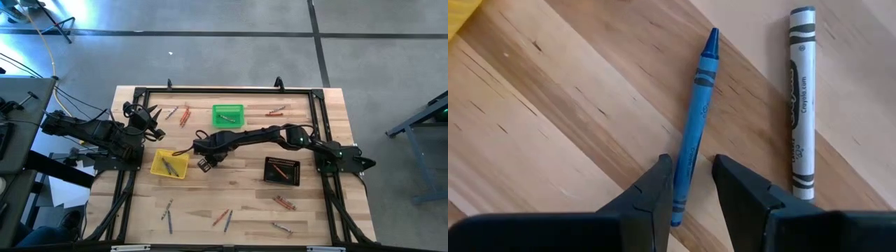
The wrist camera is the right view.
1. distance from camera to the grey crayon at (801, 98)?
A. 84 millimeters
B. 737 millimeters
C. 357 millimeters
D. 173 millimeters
A. 84 millimeters
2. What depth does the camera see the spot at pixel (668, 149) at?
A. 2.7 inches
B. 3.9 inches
B. 3.9 inches
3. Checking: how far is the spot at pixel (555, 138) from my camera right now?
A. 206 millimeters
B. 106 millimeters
B. 106 millimeters
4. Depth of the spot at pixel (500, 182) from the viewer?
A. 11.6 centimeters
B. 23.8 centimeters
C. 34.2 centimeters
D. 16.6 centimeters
A. 11.6 centimeters
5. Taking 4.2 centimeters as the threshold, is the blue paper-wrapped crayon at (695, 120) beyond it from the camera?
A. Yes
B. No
A. Yes
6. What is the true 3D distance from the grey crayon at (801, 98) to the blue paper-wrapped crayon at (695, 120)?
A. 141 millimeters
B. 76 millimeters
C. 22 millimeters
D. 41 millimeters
D. 41 millimeters
